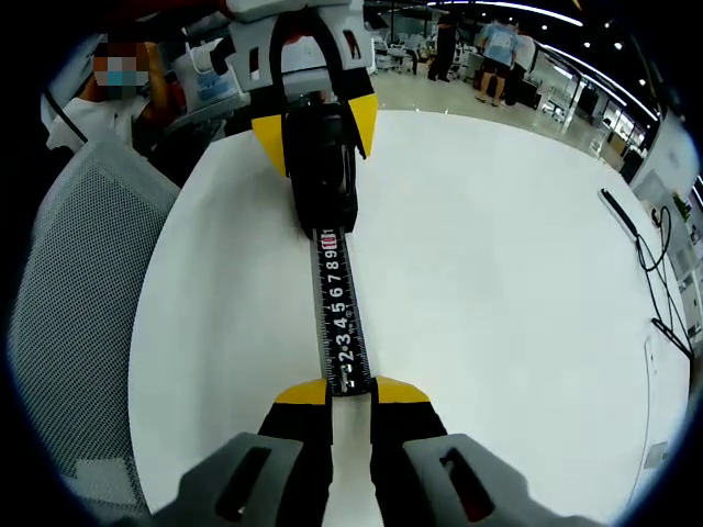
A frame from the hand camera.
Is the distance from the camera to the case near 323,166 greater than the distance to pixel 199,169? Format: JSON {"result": false}
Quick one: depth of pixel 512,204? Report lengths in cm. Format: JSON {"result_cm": 20.0}
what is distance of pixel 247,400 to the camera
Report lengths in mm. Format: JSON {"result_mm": 121}
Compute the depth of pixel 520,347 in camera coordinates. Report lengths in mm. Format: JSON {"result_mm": 130}
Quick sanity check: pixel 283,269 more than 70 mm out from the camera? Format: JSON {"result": true}
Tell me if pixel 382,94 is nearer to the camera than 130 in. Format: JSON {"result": true}
